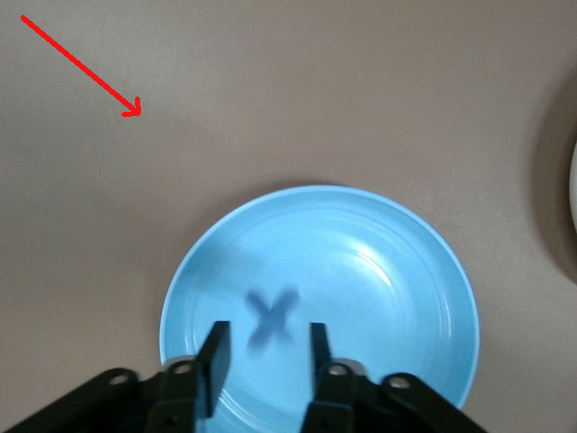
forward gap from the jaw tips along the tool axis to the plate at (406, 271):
0.068 m.
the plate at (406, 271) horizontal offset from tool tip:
Right: 0.086 m.
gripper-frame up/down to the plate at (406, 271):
Up: 0.022 m.
